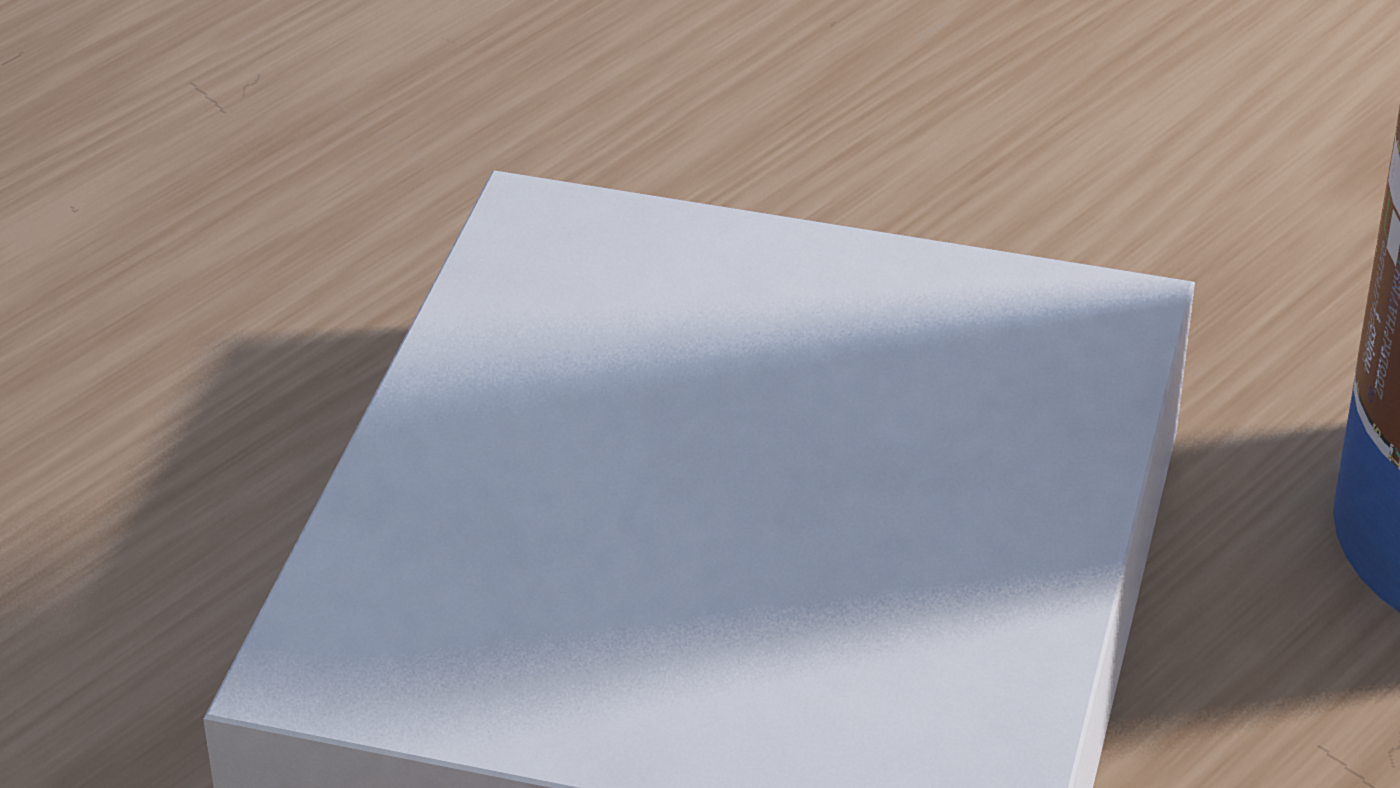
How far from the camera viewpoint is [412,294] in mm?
855

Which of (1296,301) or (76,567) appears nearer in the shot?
(76,567)

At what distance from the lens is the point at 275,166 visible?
89.9cm

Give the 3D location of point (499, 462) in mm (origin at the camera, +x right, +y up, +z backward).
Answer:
(-45, -15, -730)

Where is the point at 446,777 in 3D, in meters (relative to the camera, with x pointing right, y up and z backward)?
(-0.052, -0.079, -0.663)

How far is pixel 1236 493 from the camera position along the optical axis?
79.5cm

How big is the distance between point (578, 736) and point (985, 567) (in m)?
0.100

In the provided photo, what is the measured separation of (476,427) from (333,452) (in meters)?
0.080

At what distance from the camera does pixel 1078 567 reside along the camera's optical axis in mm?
703

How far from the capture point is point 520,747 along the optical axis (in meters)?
0.663

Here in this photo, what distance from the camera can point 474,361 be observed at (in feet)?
2.483

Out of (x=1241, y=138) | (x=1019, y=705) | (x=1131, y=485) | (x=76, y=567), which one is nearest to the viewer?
(x=1019, y=705)

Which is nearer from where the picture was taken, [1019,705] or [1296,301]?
[1019,705]

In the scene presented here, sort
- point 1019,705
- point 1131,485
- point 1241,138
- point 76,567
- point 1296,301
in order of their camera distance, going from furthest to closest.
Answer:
point 1241,138 > point 1296,301 > point 76,567 > point 1131,485 > point 1019,705

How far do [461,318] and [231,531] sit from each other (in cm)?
7.9

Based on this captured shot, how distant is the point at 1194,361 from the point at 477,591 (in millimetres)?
227

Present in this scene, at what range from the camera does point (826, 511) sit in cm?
71.7

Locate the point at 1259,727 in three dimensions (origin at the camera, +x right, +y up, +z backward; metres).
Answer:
(0.127, -0.076, -0.735)

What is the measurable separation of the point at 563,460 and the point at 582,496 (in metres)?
0.013

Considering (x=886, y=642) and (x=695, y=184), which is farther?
(x=695, y=184)

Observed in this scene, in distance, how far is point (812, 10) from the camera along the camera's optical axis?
956mm

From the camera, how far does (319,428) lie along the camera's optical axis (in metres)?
0.815

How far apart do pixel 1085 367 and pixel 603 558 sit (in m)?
0.128
